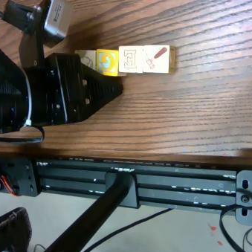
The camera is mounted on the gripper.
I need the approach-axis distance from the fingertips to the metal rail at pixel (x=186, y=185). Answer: Around 0.180 metres to go.
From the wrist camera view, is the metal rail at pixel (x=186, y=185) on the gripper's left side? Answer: nope
